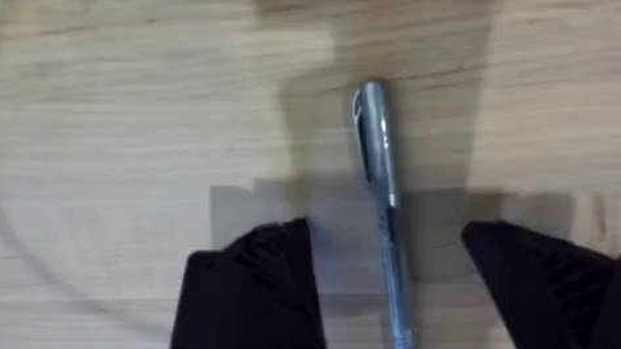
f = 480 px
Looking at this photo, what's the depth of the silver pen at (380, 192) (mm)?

197

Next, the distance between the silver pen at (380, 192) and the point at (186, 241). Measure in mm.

86

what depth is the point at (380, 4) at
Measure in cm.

18.3

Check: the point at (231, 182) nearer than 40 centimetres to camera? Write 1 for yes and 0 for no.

1

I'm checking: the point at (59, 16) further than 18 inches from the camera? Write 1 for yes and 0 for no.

0

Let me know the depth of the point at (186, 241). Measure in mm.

207

